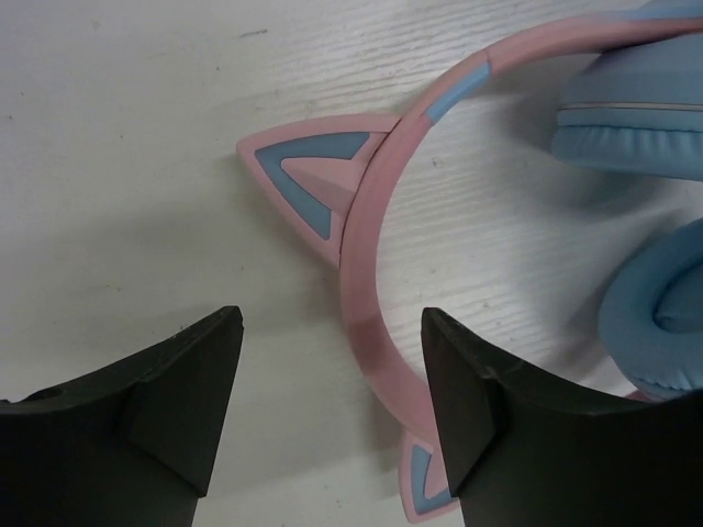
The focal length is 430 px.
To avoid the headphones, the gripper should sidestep left.
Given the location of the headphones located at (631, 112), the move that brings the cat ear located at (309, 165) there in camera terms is 10 centimeters right, 1 centimeter up and 2 centimeters back.
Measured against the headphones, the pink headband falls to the left in the image.
